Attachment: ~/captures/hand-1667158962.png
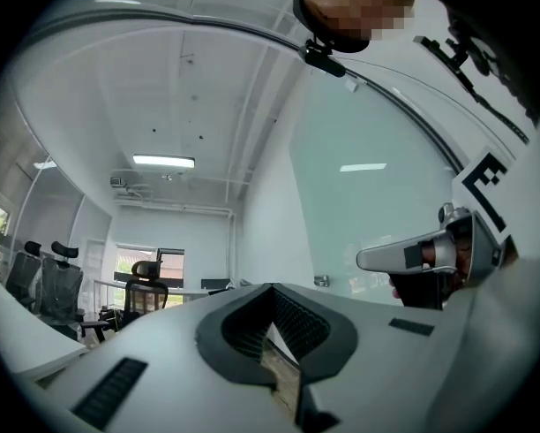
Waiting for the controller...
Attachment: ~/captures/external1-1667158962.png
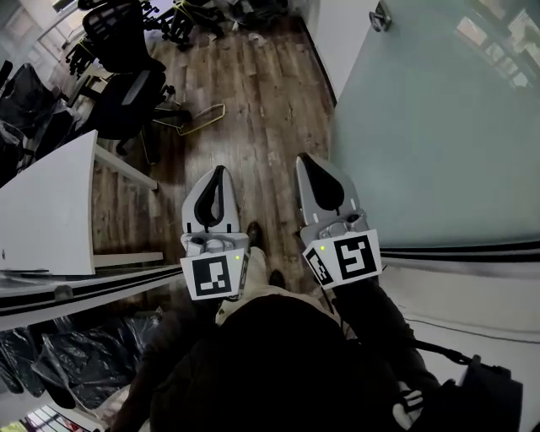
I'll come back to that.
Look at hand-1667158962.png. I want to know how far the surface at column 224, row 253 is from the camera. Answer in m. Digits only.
3.59

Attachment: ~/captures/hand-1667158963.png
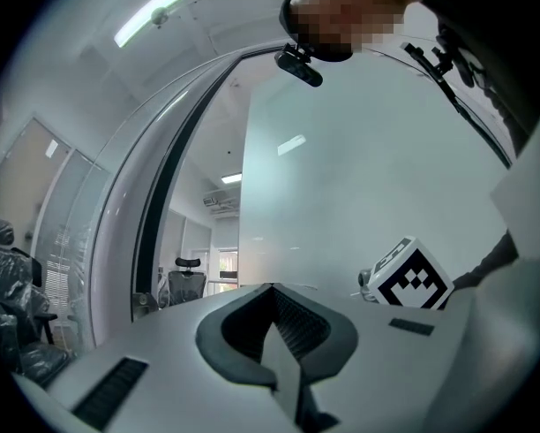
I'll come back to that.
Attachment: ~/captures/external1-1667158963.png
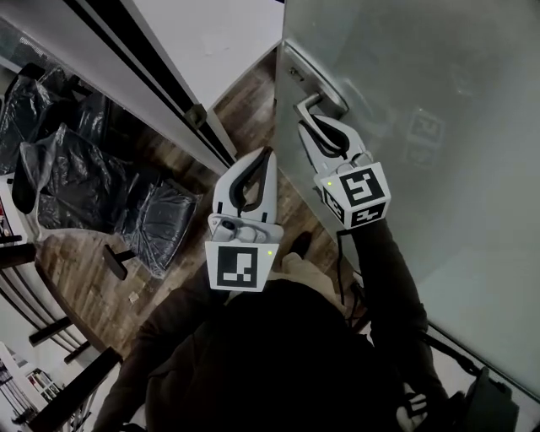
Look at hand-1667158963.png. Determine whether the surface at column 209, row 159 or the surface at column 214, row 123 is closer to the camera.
surface at column 214, row 123

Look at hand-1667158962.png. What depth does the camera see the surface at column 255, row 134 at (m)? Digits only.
2.33

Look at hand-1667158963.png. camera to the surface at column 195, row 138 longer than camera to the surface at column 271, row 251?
yes

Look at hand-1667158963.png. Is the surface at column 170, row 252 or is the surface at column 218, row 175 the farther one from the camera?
surface at column 218, row 175

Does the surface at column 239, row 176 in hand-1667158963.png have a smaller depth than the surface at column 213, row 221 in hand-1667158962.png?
yes

